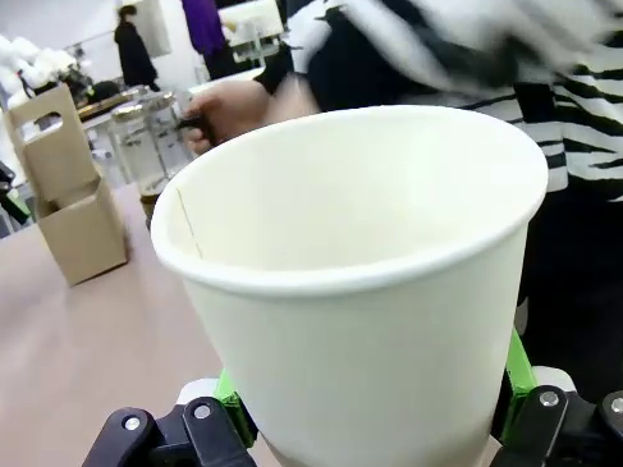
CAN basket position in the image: CAN basket not found
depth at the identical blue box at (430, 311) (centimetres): not in frame
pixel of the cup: (361, 282)
